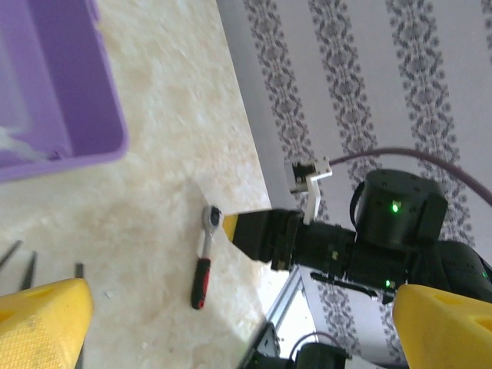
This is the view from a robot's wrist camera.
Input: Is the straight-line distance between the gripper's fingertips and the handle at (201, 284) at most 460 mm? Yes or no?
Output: yes
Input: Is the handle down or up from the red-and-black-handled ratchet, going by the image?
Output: down
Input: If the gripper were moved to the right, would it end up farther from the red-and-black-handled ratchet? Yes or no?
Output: yes
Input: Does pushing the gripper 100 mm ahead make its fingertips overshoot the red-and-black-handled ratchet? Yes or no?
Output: no
